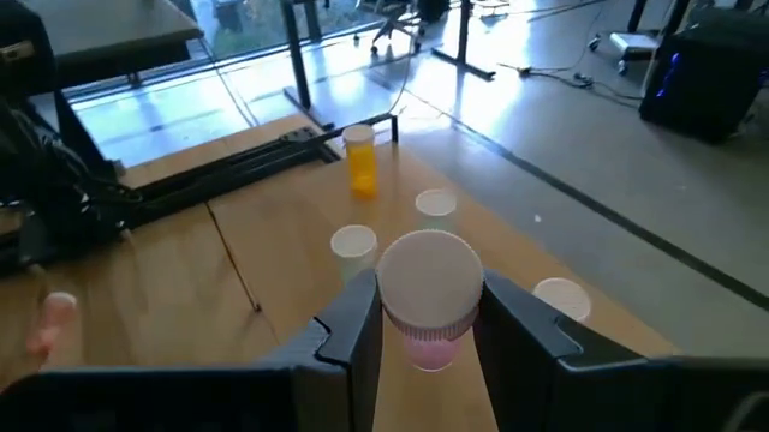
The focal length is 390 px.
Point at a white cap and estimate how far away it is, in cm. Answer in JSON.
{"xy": [428, 269], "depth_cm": 9.4}
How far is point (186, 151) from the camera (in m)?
0.69
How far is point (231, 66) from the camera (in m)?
3.25
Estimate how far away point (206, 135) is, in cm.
242.9
